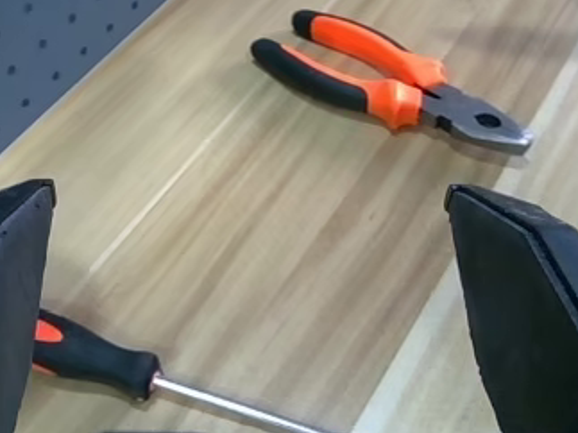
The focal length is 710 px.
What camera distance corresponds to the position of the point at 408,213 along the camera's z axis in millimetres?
334

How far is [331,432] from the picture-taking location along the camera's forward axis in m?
0.276

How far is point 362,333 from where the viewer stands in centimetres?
29.9

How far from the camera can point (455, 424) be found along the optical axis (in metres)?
0.275

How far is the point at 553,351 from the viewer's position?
9.5 centimetres

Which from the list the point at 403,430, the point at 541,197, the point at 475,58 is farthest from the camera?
the point at 475,58

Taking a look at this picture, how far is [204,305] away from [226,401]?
47mm

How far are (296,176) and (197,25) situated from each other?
0.139 m

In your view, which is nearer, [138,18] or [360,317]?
[360,317]

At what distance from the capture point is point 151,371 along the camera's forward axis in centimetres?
28.3

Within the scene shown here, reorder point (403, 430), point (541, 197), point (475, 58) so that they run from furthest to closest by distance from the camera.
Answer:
point (475, 58) → point (541, 197) → point (403, 430)

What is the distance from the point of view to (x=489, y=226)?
113 mm

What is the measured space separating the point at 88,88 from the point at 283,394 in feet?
0.719

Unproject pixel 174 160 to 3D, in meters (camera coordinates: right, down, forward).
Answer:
(-0.061, -0.030, 0.363)

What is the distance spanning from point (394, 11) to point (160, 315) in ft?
0.768

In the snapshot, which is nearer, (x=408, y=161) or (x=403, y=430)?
(x=403, y=430)

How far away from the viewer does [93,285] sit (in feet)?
1.054

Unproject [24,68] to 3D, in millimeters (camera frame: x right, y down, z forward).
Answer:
(-144, -80, 362)

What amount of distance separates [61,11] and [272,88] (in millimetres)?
125

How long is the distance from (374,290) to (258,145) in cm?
10.2

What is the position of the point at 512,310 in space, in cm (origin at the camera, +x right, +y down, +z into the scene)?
(3.1, 1.3, 10.5)

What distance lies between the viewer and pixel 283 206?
34.1cm
